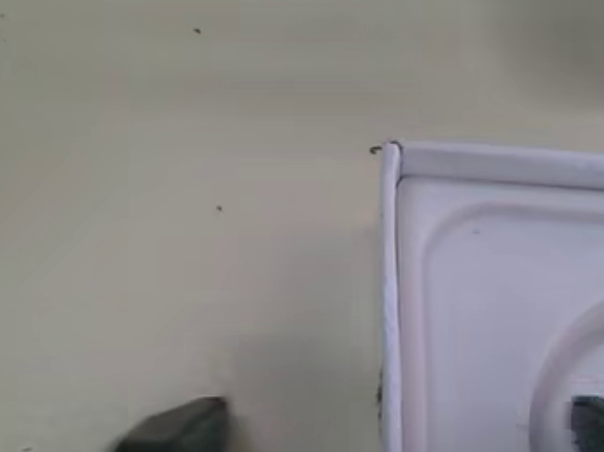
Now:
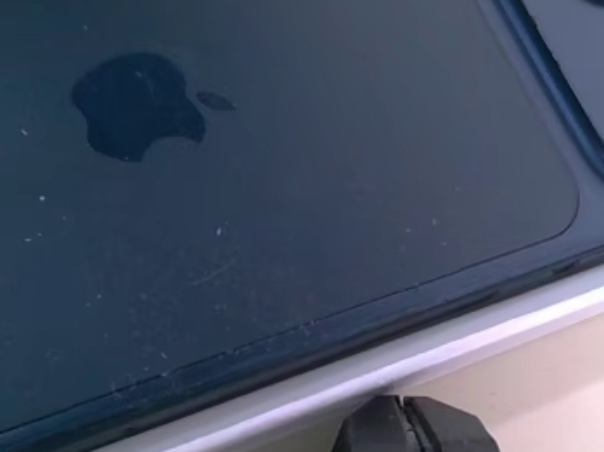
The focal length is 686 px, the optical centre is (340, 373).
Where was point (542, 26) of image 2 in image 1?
out of view
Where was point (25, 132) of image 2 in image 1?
out of view
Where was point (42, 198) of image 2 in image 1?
out of view
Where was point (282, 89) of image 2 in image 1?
out of view
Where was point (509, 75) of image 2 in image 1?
out of view
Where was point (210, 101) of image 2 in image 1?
out of view
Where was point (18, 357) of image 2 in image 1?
out of view
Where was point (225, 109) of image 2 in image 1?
out of view
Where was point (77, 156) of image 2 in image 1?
out of view
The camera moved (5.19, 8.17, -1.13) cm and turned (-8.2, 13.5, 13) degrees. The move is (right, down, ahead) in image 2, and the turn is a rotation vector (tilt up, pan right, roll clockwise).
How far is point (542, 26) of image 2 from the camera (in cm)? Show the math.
Match in image 1: out of view, so can't triangulate
Estimated depth ~ 10.5 cm
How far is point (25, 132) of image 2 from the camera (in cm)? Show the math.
Match in image 1: out of view, so can't triangulate
Estimated depth ~ 8.4 cm
